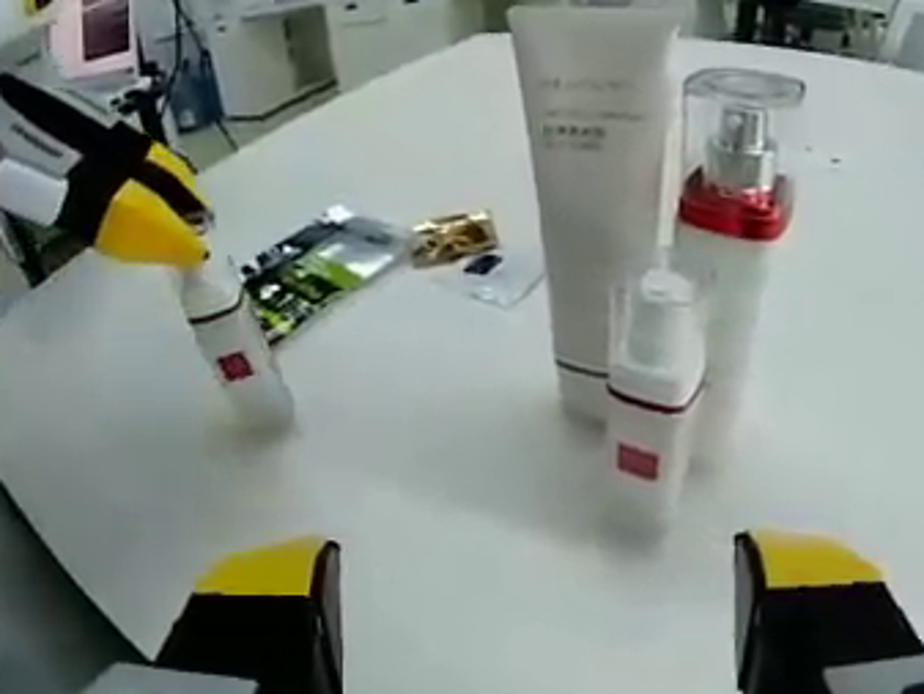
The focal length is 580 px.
(1) If y coordinates were measured upward from the bottom edge of the photo, which of the white tube at column 596, row 94 or the short white bottle at column 651, row 363 would have the smaller y?
A) the white tube
B) the short white bottle
Solution: B)
(2) Suppose the white tube at column 596, row 94 leans over sideways onto the red-collared pump bottle at column 744, row 116. Which side of the white tube at column 596, row 94 should be propped, left or right, camera's view?
A) left
B) right
Solution: B)
(3) From the camera's view, can you rule out the white tube at column 596, row 94 being to the left of the red-collared pump bottle at column 744, row 116?
A) yes
B) no
Solution: B)
